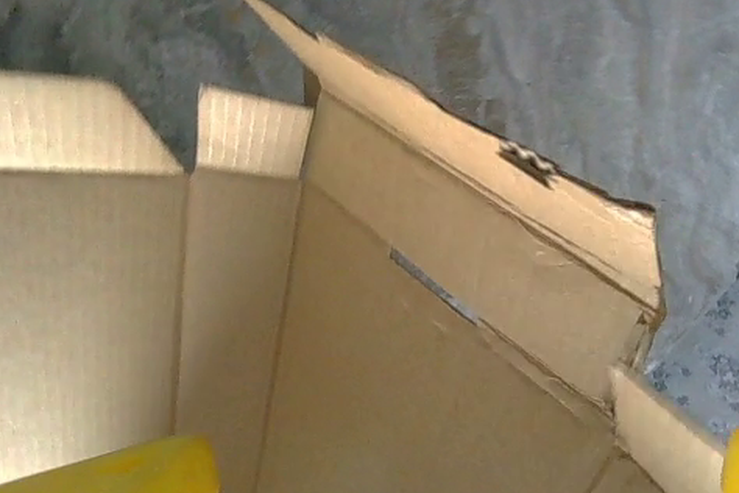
Operator: How far forward along the gripper's pointing direction does the box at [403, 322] sit relative to the gripper's fingertips, in cm? Tell me briefly.
Robot: Around 9 centimetres to go.
Operator: I'm aiming for the box: left or right from here? Tell me briefly.
Robot: Going by the photo, left.
